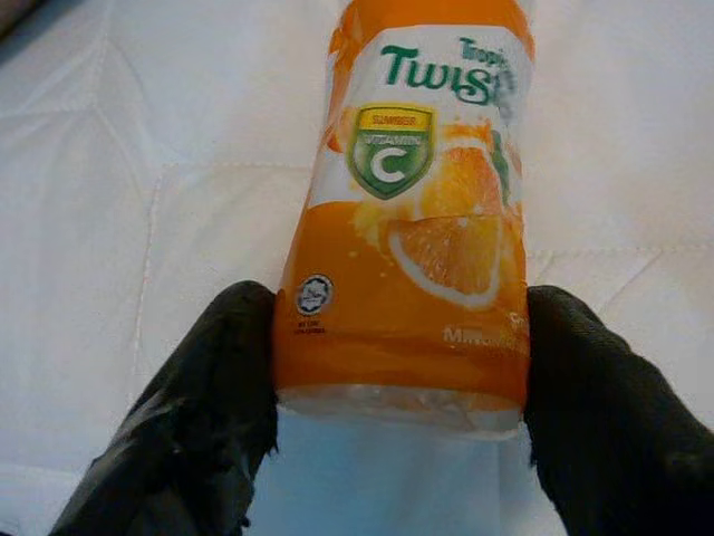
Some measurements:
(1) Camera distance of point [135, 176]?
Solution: 0.142 m
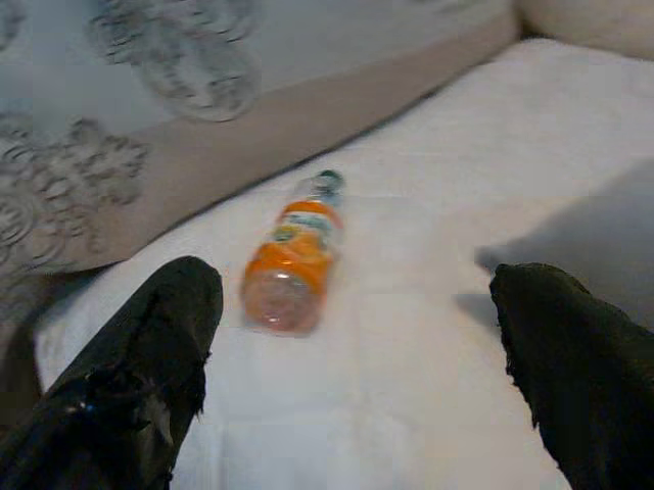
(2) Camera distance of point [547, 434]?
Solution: 0.079 m
